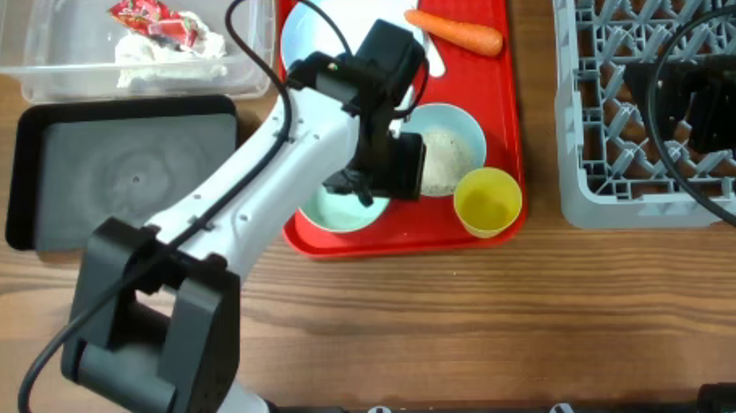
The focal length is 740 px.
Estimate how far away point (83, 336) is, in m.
0.45
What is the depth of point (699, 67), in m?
0.57
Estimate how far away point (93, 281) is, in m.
0.44
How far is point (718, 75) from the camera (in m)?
0.56
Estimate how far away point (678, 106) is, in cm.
57.6
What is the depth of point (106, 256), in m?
0.43
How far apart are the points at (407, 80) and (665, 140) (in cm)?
24.0
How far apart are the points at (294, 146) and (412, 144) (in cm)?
24.7
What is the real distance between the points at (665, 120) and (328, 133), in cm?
26.1
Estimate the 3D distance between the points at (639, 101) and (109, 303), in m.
0.43
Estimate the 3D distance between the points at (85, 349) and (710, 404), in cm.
54.7
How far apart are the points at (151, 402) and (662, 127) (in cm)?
41.5
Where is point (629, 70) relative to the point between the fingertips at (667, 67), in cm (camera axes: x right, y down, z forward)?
-4.1, 0.7, -3.2
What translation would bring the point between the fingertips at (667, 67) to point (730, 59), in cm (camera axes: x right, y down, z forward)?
5.6, -0.7, -0.2
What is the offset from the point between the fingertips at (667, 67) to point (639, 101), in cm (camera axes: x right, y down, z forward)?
-3.6, 3.4, -4.4
